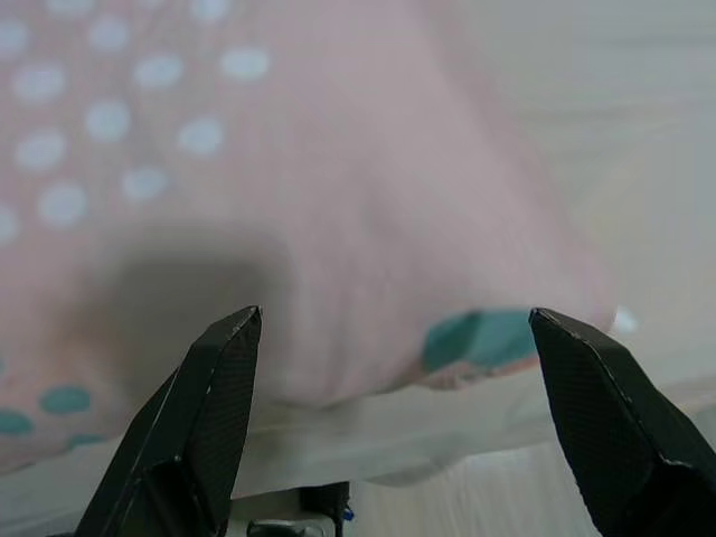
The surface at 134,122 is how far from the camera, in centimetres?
about 14.7cm

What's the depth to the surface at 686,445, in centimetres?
about 6.7cm

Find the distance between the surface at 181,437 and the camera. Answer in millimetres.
about 69mm

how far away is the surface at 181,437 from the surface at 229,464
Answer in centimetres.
about 1.9cm

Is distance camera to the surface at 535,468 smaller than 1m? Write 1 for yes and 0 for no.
1

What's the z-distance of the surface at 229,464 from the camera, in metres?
about 0.084m

